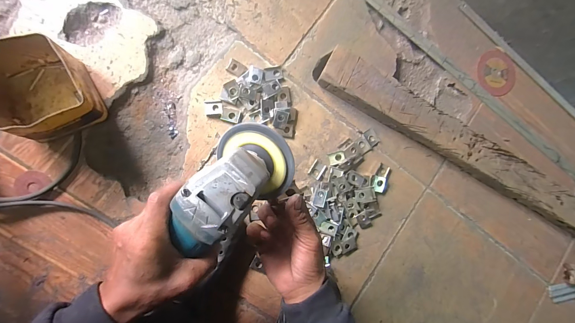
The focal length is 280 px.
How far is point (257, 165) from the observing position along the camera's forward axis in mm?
271

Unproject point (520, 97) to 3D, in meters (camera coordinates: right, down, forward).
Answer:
(0.561, -0.155, 0.658)

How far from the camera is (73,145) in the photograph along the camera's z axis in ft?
1.582

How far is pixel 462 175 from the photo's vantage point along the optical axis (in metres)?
0.621

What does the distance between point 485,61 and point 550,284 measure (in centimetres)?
57.0

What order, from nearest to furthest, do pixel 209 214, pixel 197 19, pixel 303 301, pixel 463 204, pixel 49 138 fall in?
pixel 209 214
pixel 303 301
pixel 49 138
pixel 197 19
pixel 463 204

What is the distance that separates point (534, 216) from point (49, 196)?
1020 mm

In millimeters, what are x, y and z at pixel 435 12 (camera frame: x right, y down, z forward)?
(334, -335, 622)

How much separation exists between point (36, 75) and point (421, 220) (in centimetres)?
76.4

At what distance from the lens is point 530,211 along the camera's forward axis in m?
0.659

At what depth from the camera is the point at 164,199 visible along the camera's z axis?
10.89 inches

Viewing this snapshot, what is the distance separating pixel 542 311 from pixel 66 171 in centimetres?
107.0

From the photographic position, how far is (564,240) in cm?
69.3

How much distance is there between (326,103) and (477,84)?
0.366m

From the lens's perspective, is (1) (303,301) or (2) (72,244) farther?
(2) (72,244)

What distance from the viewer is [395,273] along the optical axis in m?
0.587

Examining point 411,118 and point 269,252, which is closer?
point 269,252

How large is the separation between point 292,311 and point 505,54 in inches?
29.28

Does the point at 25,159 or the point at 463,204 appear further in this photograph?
the point at 463,204

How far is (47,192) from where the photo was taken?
18.74 inches

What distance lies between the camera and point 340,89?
1.755 ft

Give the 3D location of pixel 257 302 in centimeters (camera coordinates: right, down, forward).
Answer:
(-5.7, 27.1, 53.7)

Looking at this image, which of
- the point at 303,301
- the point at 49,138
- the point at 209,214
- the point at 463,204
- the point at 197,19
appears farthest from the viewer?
the point at 463,204
